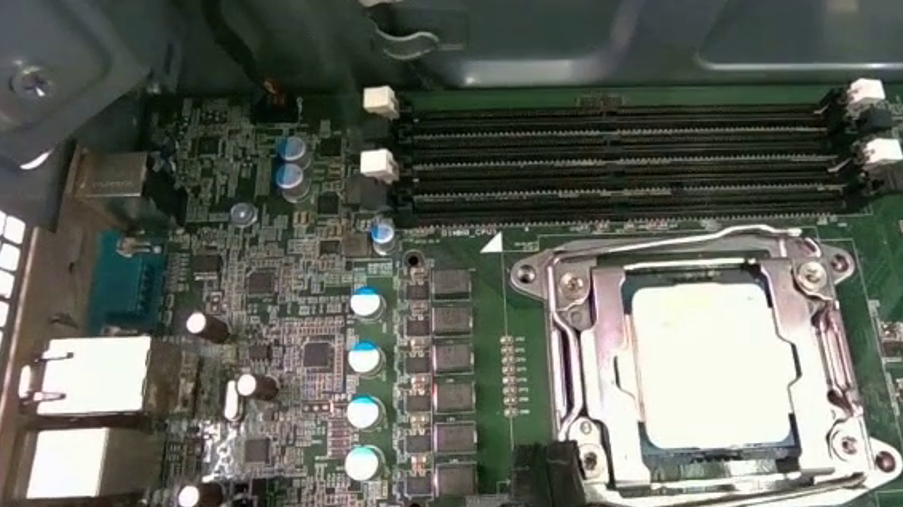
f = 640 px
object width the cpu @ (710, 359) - 0.04 m.
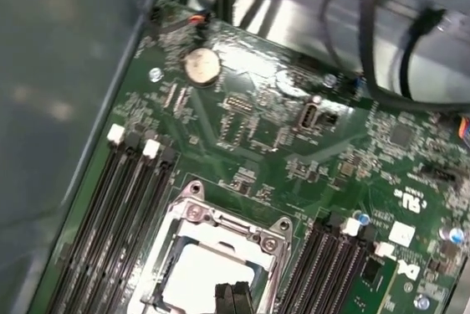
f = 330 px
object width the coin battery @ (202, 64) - 0.02 m.
